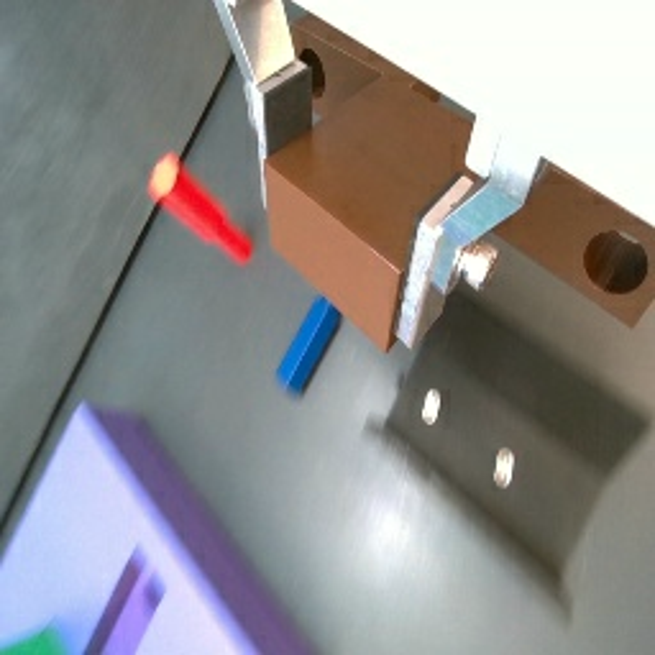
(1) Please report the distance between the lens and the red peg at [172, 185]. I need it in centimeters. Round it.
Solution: Roughly 26 cm
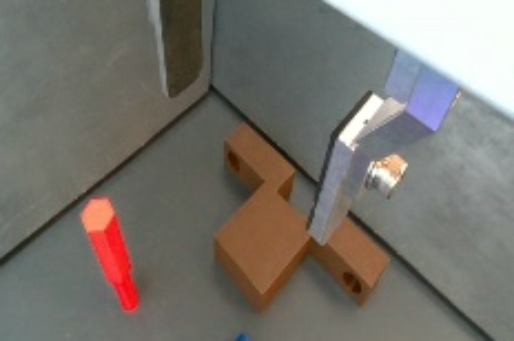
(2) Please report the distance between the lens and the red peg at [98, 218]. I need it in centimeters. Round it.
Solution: Roughly 23 cm
